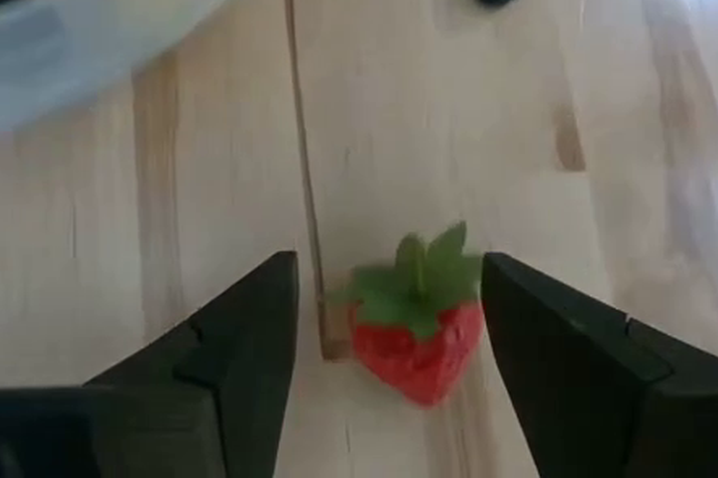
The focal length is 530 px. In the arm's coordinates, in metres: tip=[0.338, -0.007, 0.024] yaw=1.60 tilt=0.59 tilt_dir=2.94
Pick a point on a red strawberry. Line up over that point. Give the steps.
Red strawberry: pixel (415, 324)
Where the gripper would land: (378, 280)
Offset right in the picture ≈ 0.008 m
Offset up in the picture ≈ -0.011 m
Picture right, in the arm's axes = (cos(yaw), sin(yaw)) = (cos(1.60), sin(1.60)) = (-0.029, 1.000)
Picture up, in the arm's axes = (-sin(yaw), cos(yaw)) = (-1.000, -0.029)
Move = offset right * picture right + offset up * picture up = 0.008 * (-0.029, 1.000) + (-0.011) * (-1.000, -0.029) = (0.011, 0.008) m
Goal = tip + move = (0.338, -0.007) + (0.011, 0.008) = (0.349, 0.001) m
Distance to move = sqrt(0.011^2 + 0.008^2) = 0.014 m
Lined up before the move (within 0.02 m)? 0.014 < 0.02, so yes
